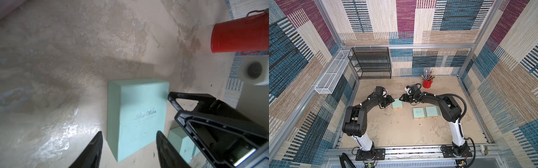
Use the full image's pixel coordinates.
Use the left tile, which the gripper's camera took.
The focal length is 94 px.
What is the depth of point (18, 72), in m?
0.081
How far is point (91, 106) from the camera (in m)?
0.121
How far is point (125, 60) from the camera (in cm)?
13.9
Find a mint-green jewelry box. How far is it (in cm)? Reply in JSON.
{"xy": [136, 111], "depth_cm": 11.7}
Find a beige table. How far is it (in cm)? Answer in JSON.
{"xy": [58, 58], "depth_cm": 9.5}
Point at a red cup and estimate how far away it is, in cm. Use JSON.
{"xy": [238, 38], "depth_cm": 25.7}
